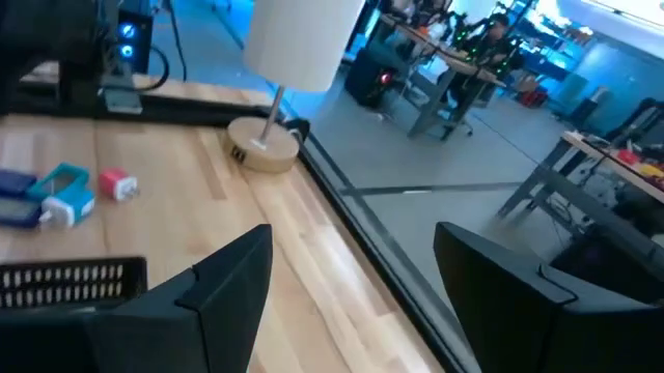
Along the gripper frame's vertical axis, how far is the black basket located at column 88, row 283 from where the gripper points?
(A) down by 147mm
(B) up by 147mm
A
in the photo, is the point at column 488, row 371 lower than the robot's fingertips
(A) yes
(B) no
A
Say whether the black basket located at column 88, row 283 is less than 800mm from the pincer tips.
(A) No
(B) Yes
B
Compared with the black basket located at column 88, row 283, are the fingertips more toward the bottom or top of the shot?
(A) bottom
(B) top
B
